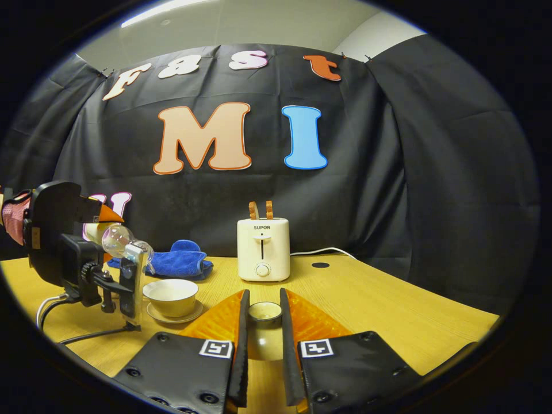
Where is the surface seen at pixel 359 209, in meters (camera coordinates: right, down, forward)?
(0.314, 0.007, 0.646)

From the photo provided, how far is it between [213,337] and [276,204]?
2.014ft

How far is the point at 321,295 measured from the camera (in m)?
0.324

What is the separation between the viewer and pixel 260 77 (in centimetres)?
68.3

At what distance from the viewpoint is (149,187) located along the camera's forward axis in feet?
1.988

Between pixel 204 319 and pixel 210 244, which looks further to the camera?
pixel 210 244

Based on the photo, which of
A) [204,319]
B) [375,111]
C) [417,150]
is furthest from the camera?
[375,111]

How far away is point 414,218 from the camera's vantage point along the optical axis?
1.808ft

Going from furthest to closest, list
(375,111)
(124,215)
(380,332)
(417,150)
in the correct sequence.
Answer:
1. (375,111)
2. (124,215)
3. (417,150)
4. (380,332)

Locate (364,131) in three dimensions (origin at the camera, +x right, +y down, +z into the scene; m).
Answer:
(0.369, -0.356, 0.651)

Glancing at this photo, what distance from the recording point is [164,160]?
1.977 ft

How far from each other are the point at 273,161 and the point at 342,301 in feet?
1.832

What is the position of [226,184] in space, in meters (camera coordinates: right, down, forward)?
(-0.181, -0.092, 0.656)

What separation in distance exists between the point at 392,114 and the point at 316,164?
1.670 ft

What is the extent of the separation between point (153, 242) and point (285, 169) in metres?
0.627

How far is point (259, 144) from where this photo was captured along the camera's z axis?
663 mm

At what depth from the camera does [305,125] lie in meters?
0.675

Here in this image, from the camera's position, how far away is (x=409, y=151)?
0.565 m

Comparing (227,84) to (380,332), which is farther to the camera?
(227,84)

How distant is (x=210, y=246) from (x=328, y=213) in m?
0.474

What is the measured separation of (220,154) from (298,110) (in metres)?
0.389

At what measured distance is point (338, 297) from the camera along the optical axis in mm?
304
